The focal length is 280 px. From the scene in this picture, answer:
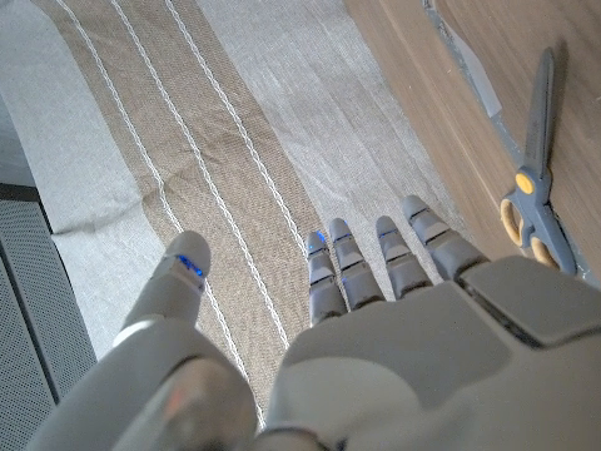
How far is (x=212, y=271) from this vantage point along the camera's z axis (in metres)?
0.594

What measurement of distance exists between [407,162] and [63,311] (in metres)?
1.566

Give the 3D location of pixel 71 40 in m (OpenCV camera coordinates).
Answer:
(-0.542, -0.407, 0.750)

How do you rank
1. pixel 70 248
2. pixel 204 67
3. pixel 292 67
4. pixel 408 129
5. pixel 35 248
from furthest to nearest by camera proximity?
pixel 35 248
pixel 70 248
pixel 204 67
pixel 292 67
pixel 408 129

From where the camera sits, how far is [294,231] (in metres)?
0.540

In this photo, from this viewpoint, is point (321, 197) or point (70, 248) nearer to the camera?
point (321, 197)

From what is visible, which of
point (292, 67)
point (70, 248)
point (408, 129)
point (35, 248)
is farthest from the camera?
point (35, 248)

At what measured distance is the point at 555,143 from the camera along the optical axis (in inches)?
6.44

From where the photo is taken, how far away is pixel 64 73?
0.755m

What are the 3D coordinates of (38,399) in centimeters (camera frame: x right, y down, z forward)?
(-97.9, 60.4, 116.6)

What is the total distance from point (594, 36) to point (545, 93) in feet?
0.102

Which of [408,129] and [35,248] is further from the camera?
[35,248]

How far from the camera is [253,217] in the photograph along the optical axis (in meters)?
0.569

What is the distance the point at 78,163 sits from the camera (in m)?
0.736

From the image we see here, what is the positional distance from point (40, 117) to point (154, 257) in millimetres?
468

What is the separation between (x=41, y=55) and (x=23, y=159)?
0.799m

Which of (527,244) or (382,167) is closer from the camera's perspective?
(527,244)

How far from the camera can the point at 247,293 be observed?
1.858ft

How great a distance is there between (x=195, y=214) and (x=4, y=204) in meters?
1.283

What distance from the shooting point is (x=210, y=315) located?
23.31 inches

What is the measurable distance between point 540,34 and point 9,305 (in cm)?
169.4

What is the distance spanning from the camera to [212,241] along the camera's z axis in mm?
596

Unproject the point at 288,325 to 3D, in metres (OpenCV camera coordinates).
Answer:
(-0.020, 0.175, 0.533)
